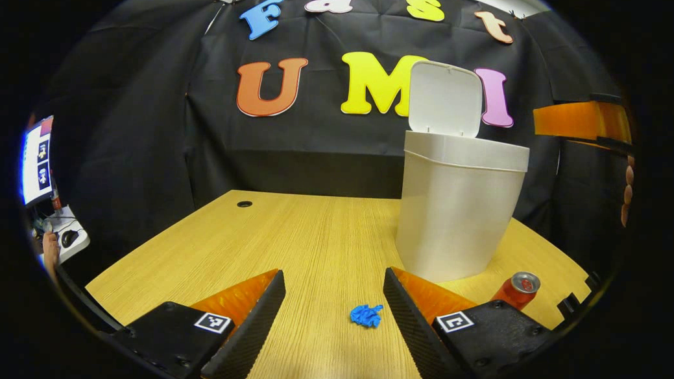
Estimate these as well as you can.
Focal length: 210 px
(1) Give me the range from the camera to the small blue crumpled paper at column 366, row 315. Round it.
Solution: 0.24 m
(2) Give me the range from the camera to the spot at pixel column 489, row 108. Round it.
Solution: 0.58 m
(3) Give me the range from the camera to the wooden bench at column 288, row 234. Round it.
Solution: 0.47 m
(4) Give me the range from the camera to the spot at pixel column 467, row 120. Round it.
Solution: 0.38 m
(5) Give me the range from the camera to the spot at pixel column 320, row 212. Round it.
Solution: 0.61 m
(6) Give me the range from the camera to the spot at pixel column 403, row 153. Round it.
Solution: 0.69 m
